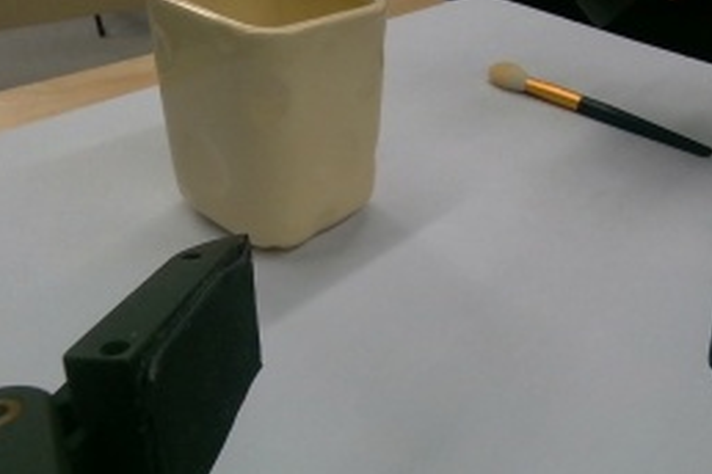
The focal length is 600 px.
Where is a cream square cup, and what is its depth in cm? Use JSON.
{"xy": [271, 163], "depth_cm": 26.0}
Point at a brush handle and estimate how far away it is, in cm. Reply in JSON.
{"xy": [602, 111], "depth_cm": 45.3}
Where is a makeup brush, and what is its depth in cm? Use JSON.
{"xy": [509, 75], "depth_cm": 48.0}
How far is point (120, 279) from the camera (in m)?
0.274
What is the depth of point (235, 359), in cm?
9.3
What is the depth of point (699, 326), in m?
0.290
